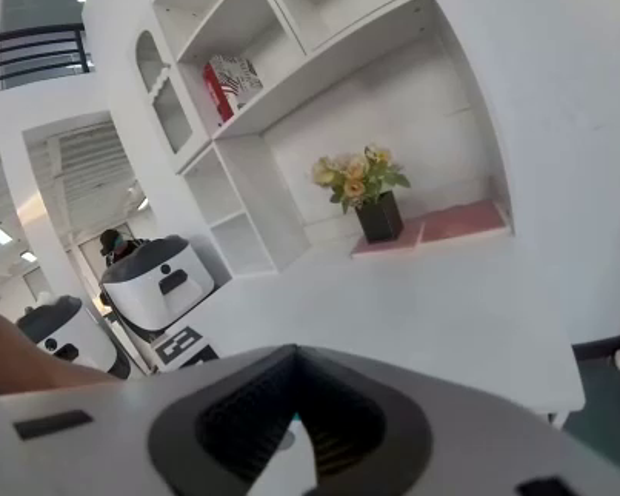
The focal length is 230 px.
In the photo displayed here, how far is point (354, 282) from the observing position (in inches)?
21.62

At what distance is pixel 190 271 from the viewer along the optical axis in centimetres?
120.8

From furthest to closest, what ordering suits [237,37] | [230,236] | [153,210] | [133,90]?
[153,210] → [133,90] → [230,236] → [237,37]

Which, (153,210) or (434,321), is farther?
(153,210)

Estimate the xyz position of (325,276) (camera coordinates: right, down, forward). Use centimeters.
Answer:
(4.3, 8.0, 64.7)

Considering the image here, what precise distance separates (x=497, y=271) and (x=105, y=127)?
121.31 inches

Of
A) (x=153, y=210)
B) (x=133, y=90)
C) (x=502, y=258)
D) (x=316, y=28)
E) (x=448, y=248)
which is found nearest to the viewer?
(x=502, y=258)

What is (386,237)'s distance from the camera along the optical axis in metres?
0.617

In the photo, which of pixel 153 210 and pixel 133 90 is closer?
pixel 133 90

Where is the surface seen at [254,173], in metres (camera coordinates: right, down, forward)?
(-0.199, -0.267, 0.797)

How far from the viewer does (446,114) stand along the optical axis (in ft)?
1.744

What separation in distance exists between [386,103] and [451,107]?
184 millimetres

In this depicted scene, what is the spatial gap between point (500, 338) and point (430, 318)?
114 mm

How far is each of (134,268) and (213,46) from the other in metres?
1.038

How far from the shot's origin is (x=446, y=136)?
0.560 m

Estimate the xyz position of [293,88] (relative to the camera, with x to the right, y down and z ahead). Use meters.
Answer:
(-0.045, -0.434, 0.555)

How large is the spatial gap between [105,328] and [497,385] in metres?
1.836

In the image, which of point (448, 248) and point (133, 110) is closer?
point (448, 248)

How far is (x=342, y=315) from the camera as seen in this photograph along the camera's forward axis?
0.459 metres

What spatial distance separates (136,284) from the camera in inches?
38.49

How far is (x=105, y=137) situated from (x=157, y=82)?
2278mm

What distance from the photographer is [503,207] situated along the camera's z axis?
455mm

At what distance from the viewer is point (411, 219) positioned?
691mm
